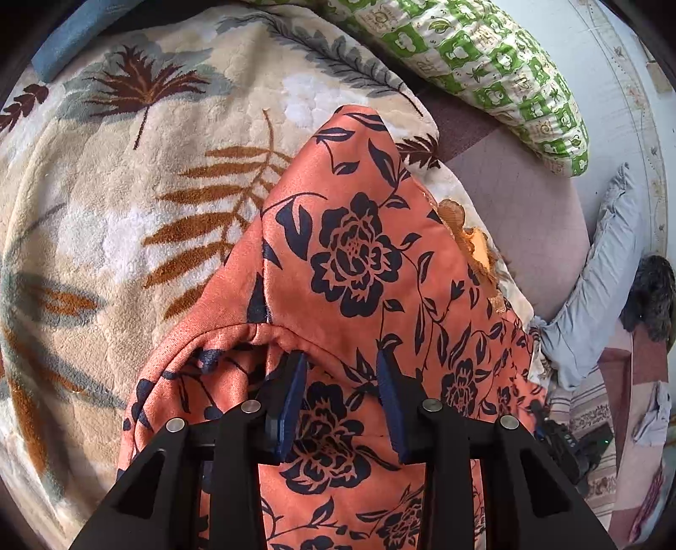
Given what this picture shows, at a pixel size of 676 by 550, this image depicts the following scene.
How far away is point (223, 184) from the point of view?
16.0cm

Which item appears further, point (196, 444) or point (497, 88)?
point (497, 88)

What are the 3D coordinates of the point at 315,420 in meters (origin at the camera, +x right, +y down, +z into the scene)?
(-0.015, 0.081, 0.140)

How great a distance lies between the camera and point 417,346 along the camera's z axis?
0.559ft

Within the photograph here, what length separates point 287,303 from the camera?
11.9 centimetres

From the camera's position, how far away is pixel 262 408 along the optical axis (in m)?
0.07

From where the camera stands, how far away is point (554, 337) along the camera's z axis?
0.39 metres

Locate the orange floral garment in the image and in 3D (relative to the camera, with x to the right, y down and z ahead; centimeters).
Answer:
[359,262], at (1.1, -1.2, 14.8)

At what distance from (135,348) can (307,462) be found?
122 mm

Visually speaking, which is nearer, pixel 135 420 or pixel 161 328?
pixel 135 420

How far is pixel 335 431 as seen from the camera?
0.470ft

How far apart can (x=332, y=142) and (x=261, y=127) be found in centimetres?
8.7

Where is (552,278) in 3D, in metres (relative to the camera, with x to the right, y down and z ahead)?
(0.398, -0.010, 0.370)

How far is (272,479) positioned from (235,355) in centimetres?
8.5

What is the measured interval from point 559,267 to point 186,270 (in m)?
0.56

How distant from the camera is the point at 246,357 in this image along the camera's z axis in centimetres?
11.3

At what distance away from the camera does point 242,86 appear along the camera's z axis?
0.582 ft

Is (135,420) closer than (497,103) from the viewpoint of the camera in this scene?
Yes

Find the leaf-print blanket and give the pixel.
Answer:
(106, 237)
